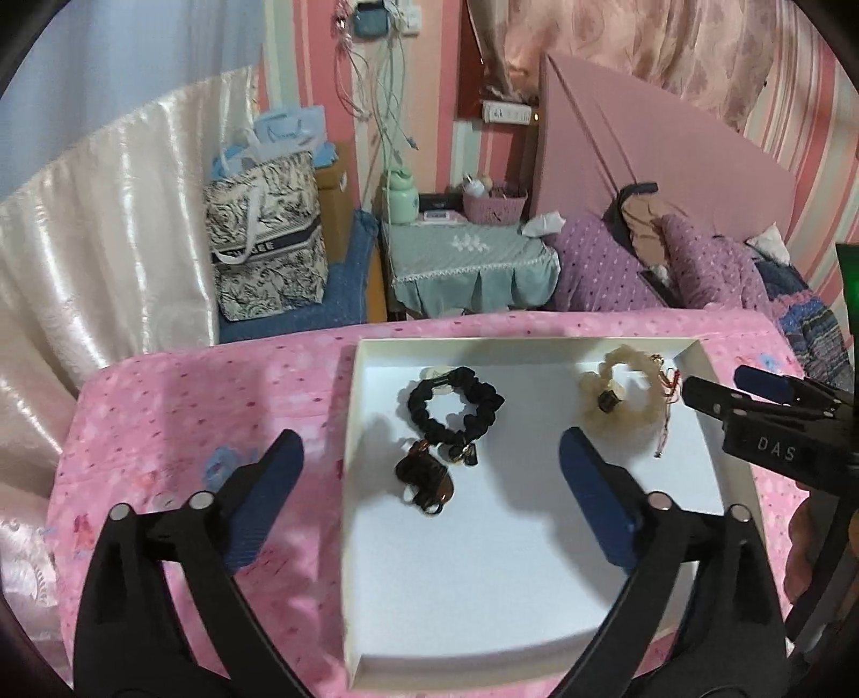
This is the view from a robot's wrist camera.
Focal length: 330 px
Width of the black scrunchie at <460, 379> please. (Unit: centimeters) 6.0 cm
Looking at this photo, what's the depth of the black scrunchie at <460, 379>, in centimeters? 24.5 cm
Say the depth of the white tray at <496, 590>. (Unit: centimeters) 16.3 cm
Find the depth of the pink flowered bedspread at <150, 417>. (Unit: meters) 0.214 m
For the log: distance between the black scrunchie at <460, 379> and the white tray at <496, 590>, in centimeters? 15.4 cm
